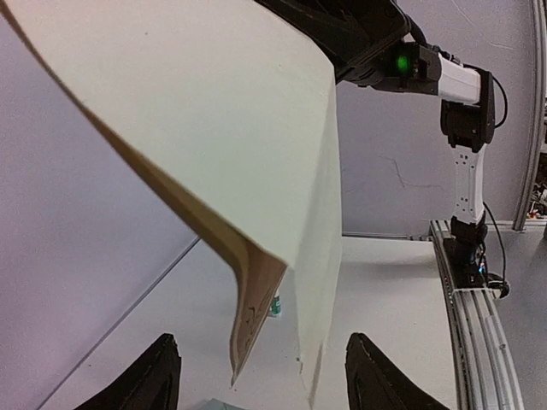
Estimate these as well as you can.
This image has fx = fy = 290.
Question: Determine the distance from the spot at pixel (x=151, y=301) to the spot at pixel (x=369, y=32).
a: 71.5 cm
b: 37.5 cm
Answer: a

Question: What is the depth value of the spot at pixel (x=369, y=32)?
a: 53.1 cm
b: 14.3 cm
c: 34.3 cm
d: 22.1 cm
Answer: b

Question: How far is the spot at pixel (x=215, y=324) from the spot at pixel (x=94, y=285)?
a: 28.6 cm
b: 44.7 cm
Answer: a

